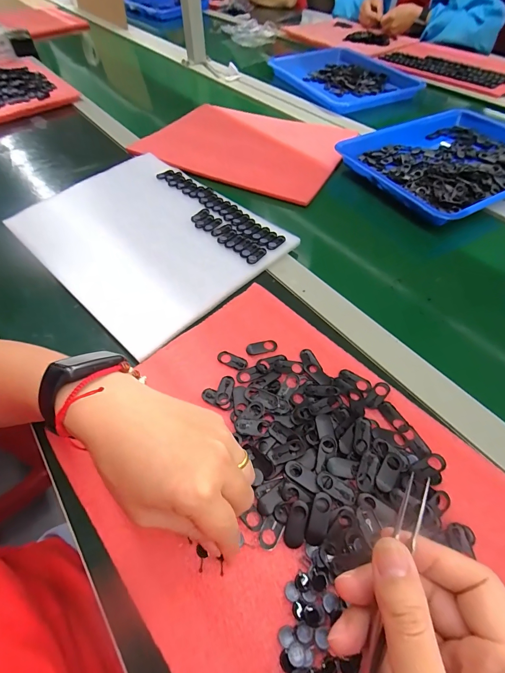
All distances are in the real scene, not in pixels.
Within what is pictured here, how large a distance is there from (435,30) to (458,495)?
1317 millimetres

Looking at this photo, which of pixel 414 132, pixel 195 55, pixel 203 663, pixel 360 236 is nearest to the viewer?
pixel 203 663

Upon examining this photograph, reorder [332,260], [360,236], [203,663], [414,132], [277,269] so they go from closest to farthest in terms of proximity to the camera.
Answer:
[203,663] → [277,269] → [414,132] → [360,236] → [332,260]

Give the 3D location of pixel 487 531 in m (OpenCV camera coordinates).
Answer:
(0.173, 0.144, 0.242)

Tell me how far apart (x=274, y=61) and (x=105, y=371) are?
1028mm

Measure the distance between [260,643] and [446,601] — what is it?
0.123 metres

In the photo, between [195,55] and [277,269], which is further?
[195,55]

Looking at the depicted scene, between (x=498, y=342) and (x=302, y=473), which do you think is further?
(x=498, y=342)

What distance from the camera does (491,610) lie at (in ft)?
0.462

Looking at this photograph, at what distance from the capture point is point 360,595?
161 millimetres

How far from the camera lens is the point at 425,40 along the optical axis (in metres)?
0.983

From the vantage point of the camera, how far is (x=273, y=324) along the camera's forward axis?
0.354m

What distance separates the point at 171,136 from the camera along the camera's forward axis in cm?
64.2

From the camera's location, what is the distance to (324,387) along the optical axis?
1.000 ft

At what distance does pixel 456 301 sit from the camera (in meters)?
0.799

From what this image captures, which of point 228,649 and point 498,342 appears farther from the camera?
point 498,342

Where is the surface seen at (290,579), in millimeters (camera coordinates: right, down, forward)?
(26, 169, 227)

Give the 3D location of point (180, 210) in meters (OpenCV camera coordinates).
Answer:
(-0.106, -0.185, 0.482)

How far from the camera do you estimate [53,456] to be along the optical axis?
283 mm

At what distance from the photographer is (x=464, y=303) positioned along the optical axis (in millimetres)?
794

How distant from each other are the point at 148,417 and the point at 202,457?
0.042 m

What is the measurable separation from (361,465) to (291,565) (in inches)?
3.48

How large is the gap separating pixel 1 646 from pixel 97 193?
20.84 inches
